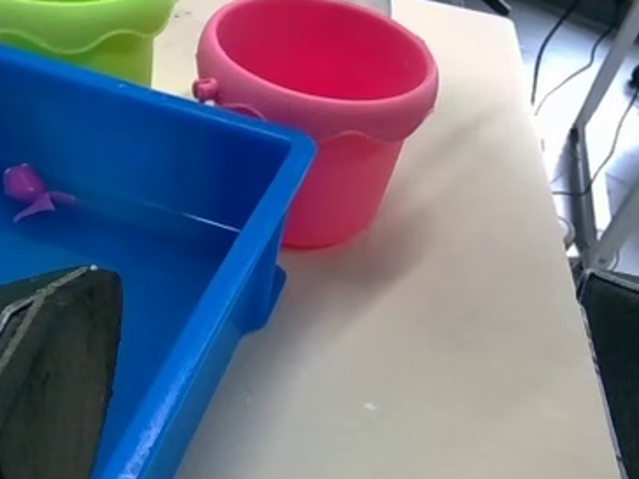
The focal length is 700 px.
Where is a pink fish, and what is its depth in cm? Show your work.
Position in the image: (23, 186)
Edges: (29, 165), (45, 211)
Size in pixels = √((45 − 29)² + (211 − 165)²) = 49 px
Physical size ≈ 2.5 cm
Distance from the camera = focal length × physical size / size in pixels = 700 × 2.5 / 49 = 35.7 cm
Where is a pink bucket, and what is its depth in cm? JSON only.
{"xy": [320, 65], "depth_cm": 39.9}
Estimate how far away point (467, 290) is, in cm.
39.0
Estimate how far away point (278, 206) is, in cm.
27.2
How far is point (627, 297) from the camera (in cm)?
9.0
